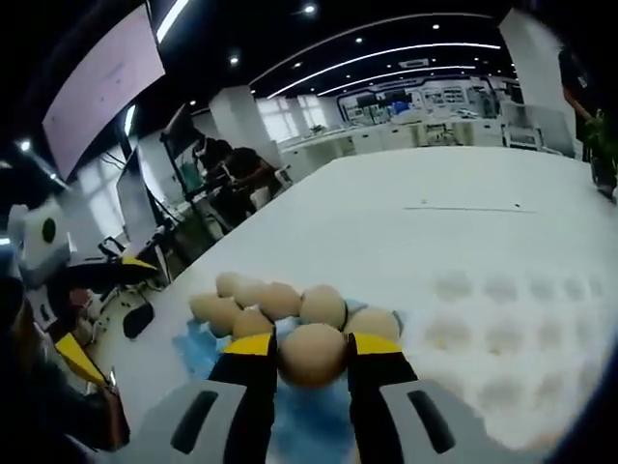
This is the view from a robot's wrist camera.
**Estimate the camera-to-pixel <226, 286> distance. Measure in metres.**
0.243

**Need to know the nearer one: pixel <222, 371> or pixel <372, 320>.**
pixel <222, 371>

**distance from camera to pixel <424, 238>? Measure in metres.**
0.266

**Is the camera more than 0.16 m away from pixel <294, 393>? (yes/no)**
no

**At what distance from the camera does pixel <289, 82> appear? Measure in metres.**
4.292

